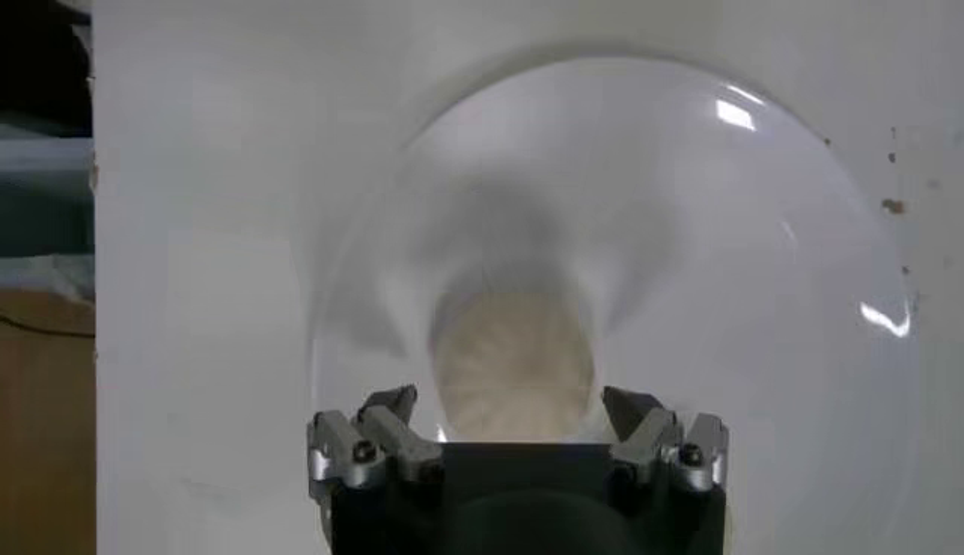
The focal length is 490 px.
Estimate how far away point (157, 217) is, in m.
0.250
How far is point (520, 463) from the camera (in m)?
0.153
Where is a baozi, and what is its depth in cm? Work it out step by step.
Location: (509, 361)
Edge pixels: (433, 364), (594, 364)
Apparent size = 594 - 433 = 161 px
Actual size: about 8.3 cm
Distance from the camera = focal length * actual size / apparent size = 490 * 8.3 / 161 = 25.3 cm
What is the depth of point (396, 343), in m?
0.254
